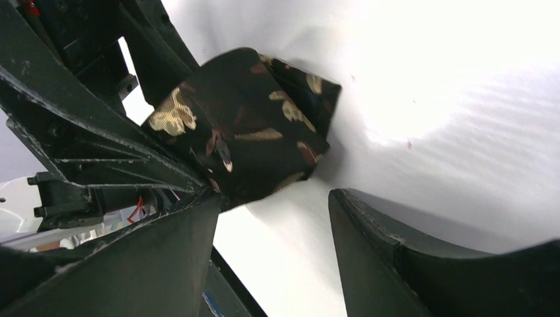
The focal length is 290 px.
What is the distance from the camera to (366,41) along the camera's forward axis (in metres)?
0.127

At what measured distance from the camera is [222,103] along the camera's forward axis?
0.437 feet

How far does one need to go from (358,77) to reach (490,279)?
4.21 inches

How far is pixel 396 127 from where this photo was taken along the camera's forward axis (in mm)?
123

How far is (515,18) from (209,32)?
0.203 m

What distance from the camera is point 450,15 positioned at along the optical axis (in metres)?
0.100

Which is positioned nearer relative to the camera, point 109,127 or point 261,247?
point 109,127

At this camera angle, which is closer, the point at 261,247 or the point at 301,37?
the point at 301,37

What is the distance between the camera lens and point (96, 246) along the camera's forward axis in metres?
0.069

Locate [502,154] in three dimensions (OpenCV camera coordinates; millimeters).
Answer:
(76, -1, 96)

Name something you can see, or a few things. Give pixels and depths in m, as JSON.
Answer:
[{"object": "patterned cloth", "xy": [245, 131], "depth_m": 0.133}]

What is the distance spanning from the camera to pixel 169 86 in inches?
6.68

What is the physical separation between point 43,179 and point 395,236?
473 mm

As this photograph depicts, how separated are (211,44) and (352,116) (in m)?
0.150

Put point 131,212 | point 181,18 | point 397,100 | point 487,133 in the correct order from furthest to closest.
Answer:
point 131,212
point 181,18
point 397,100
point 487,133

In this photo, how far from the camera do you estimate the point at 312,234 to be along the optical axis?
0.178 metres

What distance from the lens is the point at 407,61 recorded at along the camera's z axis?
4.51 inches

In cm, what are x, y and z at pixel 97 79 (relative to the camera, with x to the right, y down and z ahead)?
(-10.1, -4.4, 15.8)
